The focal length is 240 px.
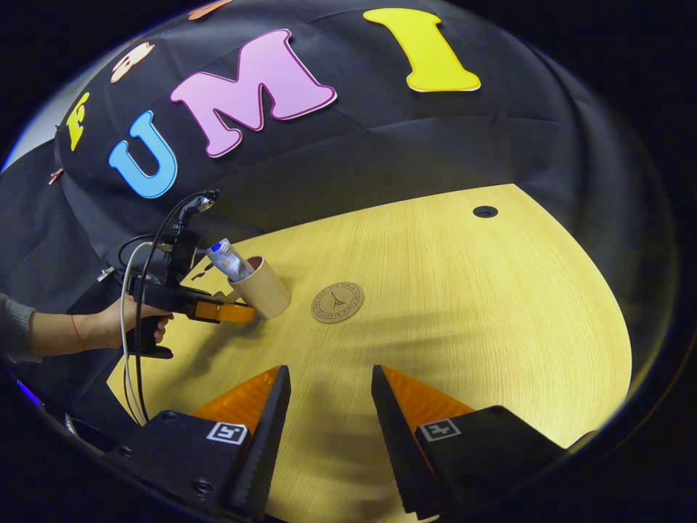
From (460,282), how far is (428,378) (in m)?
0.15

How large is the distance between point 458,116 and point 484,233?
29.2 centimetres

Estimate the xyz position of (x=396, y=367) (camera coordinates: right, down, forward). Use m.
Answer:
(0.055, 0.130, 0.230)

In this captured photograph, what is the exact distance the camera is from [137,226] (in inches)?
26.71

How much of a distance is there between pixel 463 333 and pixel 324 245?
1.224 feet

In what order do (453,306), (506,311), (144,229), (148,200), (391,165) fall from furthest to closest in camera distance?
(144,229), (148,200), (391,165), (453,306), (506,311)

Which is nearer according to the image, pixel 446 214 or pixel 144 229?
pixel 446 214

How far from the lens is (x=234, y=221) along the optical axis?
679 millimetres

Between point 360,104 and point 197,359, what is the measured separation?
660 millimetres

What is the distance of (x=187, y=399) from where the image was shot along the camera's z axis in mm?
256

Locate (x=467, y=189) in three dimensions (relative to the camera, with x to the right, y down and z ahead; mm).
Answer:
(301, -205, 511)

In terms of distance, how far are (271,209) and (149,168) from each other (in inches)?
18.02

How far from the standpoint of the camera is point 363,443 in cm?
16.0

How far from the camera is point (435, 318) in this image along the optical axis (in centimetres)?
26.7

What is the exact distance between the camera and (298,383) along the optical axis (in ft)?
0.82

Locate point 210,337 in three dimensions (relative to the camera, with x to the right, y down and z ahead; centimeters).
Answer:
(-27.2, 17.2, 38.9)

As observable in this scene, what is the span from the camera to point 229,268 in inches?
13.10

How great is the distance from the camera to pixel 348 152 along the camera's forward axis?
0.48 metres

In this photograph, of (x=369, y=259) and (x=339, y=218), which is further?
(x=339, y=218)

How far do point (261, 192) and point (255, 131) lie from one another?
0.653ft

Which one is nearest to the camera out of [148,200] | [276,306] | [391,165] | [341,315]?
[341,315]

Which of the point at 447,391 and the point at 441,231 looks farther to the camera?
the point at 441,231

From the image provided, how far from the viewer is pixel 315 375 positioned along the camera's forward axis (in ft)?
0.83
